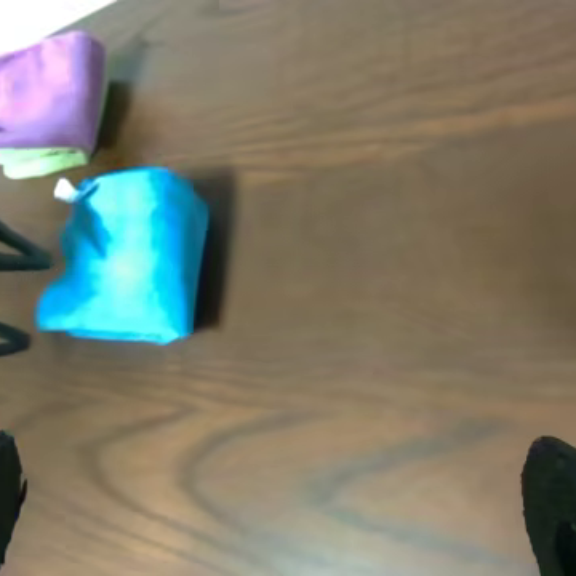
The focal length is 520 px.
Sideways adjustment for the blue cloth at [122, 295] (inches)?
Left 4 inches
By how much should the gripper move forward to bring its tips level with the blue cloth at [122, 295] (inches)?
10 inches
